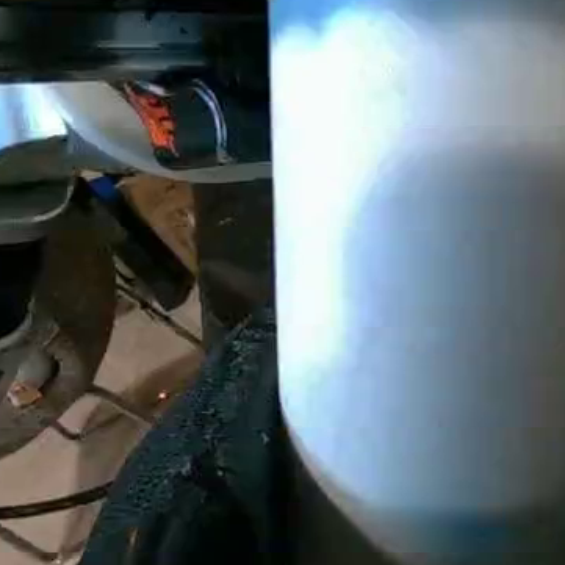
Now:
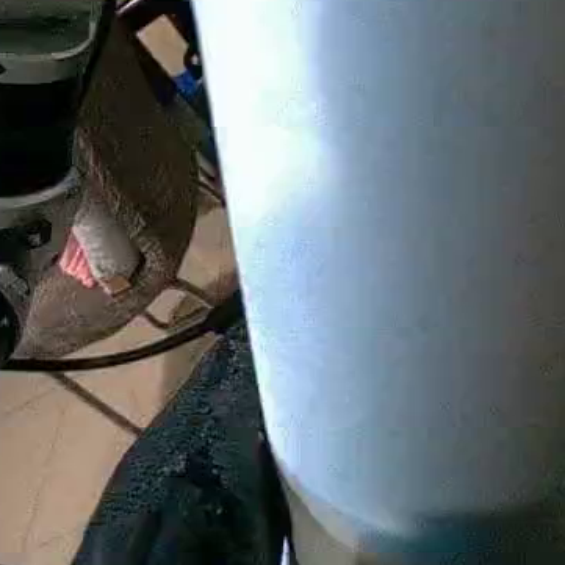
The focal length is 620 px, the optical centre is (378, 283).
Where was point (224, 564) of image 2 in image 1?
on the gripper
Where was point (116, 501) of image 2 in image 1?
on the gripper
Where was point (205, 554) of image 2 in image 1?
on the gripper
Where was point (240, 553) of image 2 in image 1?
on the gripper
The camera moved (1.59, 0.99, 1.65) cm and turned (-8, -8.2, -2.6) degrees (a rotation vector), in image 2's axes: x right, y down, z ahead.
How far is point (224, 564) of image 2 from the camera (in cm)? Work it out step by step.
Same point in image 1: it moves with the camera, so can't triangulate
Depth by eye ≈ 6.4 cm
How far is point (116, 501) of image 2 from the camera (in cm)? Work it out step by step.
Same point in image 1: it moves with the camera, so can't triangulate
Depth by eye ≈ 6.4 cm
